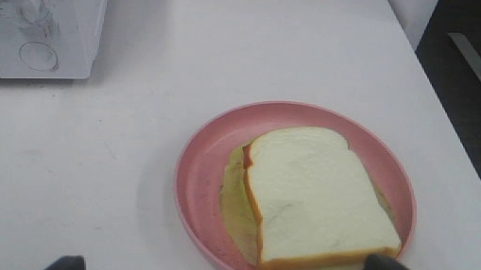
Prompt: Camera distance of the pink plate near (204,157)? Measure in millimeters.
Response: Around 451 mm.

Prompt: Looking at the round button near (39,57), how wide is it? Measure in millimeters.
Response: Around 36 mm.

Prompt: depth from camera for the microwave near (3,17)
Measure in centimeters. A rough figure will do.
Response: Around 45 cm.

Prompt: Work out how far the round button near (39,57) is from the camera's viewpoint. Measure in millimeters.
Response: Around 481 mm.

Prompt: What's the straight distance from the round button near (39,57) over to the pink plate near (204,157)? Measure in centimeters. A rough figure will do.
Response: Around 20 cm.

